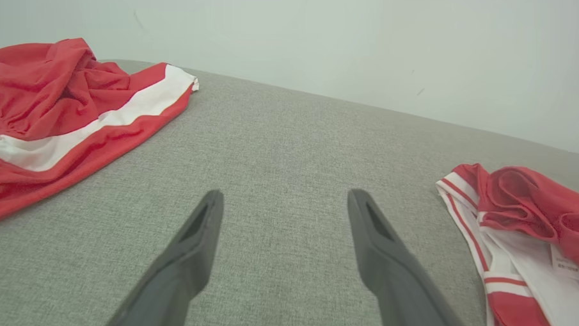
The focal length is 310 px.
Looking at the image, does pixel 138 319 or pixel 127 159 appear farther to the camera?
pixel 127 159

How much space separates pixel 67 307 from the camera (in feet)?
0.514

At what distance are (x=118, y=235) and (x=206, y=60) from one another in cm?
51.7

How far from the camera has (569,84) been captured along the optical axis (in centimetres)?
62.6

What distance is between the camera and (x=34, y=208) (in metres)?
0.197

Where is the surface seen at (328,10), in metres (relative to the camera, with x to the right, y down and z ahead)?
(0.072, -0.279, 0.590)

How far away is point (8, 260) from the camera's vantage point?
16.9cm

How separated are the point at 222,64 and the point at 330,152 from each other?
41.9 cm

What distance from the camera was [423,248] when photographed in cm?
23.0

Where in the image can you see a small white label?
(566, 264)

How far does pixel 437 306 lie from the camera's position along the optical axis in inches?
2.51

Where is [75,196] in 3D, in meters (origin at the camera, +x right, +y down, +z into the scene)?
(-0.152, 0.023, 0.212)

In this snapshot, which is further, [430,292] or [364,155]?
[364,155]

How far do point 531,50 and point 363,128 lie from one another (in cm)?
46.8

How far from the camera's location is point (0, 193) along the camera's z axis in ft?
0.607

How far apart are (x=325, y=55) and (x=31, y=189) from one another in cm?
54.3

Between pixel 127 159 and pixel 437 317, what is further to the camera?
pixel 127 159

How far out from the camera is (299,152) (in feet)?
0.989
